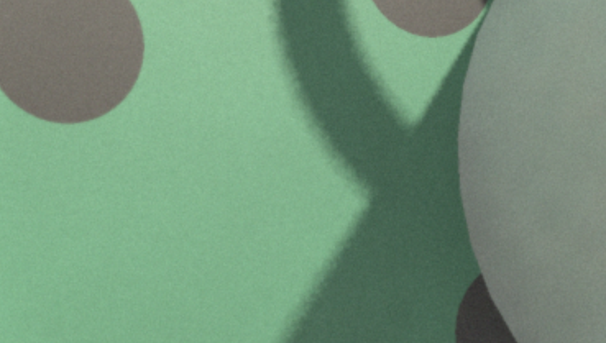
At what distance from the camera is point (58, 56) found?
7.14 inches

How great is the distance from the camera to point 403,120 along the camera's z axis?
199 millimetres

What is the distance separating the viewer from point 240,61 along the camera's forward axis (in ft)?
0.626

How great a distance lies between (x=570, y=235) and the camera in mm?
178

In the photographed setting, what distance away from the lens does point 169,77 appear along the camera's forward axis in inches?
7.36

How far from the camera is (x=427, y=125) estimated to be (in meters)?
0.201

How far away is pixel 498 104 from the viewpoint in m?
0.193

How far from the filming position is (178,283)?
0.608ft

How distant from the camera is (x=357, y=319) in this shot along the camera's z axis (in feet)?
0.638
